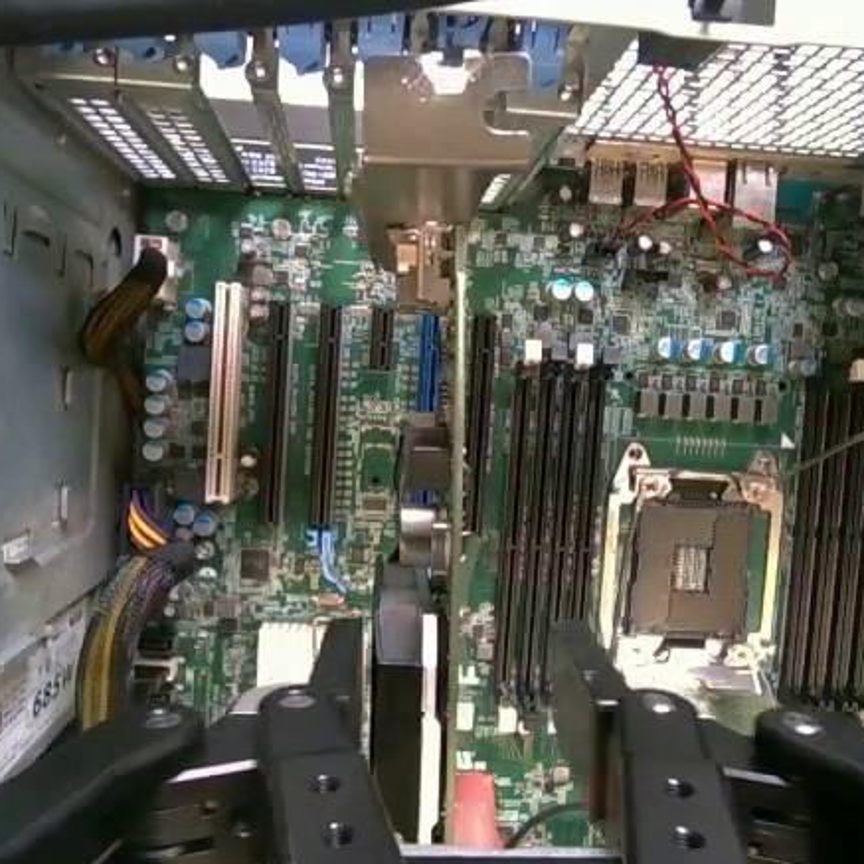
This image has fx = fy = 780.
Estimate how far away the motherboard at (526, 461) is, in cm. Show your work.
Actual size ≈ 25.5 cm
Opposite edges: (521, 208), (534, 813)
Size in the image = √((534 − 521)² + (813 − 208)²) = 605 px
Distance from the camera = focal length × actual size ÷ size in the image = 780 × 25.5 ÷ 605 = 32.9 cm
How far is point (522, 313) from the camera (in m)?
0.319
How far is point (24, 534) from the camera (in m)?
0.230
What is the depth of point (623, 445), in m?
0.324
